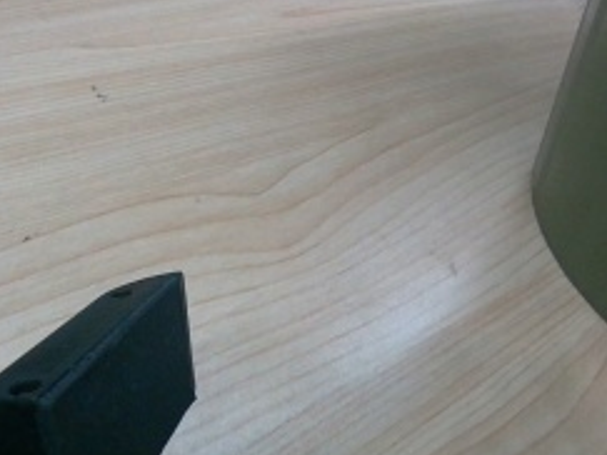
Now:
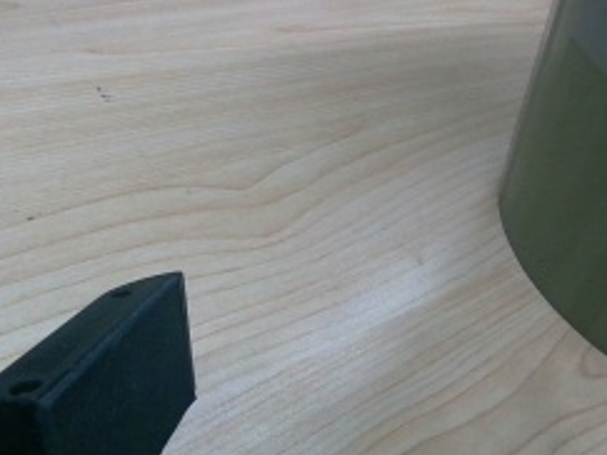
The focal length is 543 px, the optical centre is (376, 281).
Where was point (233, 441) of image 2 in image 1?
out of view
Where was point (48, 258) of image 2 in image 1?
[49, 284]
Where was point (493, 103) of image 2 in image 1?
[517, 87]
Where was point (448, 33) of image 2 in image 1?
[463, 11]
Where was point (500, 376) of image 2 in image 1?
[550, 398]
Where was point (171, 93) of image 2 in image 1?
[172, 90]
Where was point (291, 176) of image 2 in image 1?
[307, 178]
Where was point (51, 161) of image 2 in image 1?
[46, 172]
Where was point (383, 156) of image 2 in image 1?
[405, 151]
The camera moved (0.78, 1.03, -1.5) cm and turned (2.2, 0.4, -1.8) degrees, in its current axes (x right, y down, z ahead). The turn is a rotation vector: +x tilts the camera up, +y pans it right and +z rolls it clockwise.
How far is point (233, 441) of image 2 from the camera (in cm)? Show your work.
Match in image 1: out of view, so can't triangulate
Depth by eye ≈ 12.9 cm
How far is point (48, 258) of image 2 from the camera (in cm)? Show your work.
Match in image 1: (49, 284)
Lens distortion: small
Corrected for the turn = (49, 284) rotated by (-2.2, -0.4, 1.8) degrees = (43, 295)
Disparity in y = 295 - 258 = 37 px
Pixels from centre = 295 - 281 = 14 px
Depth = (focal length × move down - pixels from centre × move ahead) / disparity = (543 × 1.03 - 14 × (-1.5)) / 37 = (559.29 - (-21)) / 37 = 580.29 / 37 = 15.7 cm
